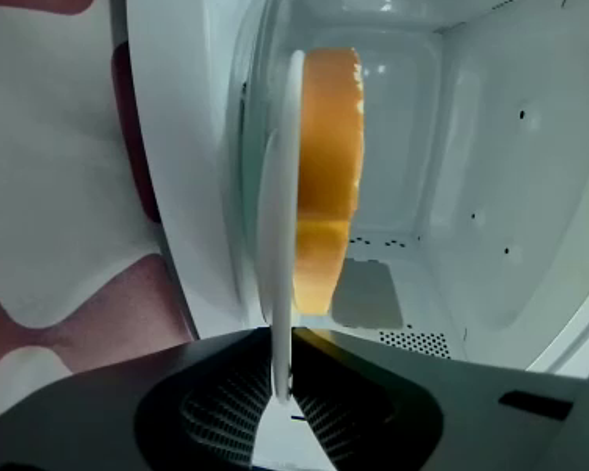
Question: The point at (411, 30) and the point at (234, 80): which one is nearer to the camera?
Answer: The point at (234, 80).

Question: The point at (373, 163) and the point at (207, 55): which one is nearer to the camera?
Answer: The point at (207, 55).

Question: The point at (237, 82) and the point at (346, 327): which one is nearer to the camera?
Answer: The point at (237, 82).

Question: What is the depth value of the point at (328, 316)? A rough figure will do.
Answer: Approx. 224 mm.

